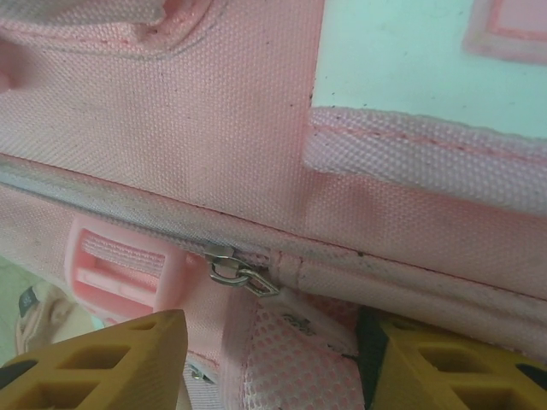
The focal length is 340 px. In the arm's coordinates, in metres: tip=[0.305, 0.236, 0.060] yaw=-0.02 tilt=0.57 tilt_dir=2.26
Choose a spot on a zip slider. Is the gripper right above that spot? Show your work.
Zip slider: pixel (248, 277)
Spot straight below the gripper: (279, 318)
Offset right in the image ≈ -0.006 m
Offset up in the image ≈ 0.014 m
Image right, in the arm's axes = (cos(yaw), sin(yaw)) = (cos(-0.02), sin(-0.02)) = (1.000, -0.020)
Image up, in the arm's axes = (-sin(yaw), cos(yaw)) = (0.020, 1.000)
Move = offset right × image right + offset up × image up = -0.006 × (1.000, -0.020) + 0.014 × (0.020, 1.000) = (-0.006, 0.014) m
Target = tip + move = (0.305, 0.236) + (-0.006, 0.014) = (0.299, 0.250) m
Distance to move = √((-0.006)² + 0.014²) = 0.015 m
Lined up (within 0.02 m)? 0.015 < 0.02, so yes
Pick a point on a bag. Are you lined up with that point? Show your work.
Bag: pixel (331, 157)
Spot straight below the gripper: (279, 318)
Offset right in the image ≈ 0.020 m
Offset up in the image ≈ 0.044 m
Image right, in the arm's axes = (cos(yaw), sin(yaw)) = (cos(-0.02), sin(-0.02)) = (1.000, -0.020)
Image up, in the arm's axes = (-sin(yaw), cos(yaw)) = (0.020, 1.000)
Move = offset right × image right + offset up × image up = 0.020 × (1.000, -0.020) + 0.044 × (0.020, 1.000) = (0.021, 0.044) m
Target = tip + move = (0.305, 0.236) + (0.021, 0.044) = (0.326, 0.280) m
Distance to move = √(0.021² + 0.044²) = 0.049 m
Lined up (within 0.02 m)? 0.049 ≥ 0.02, so no
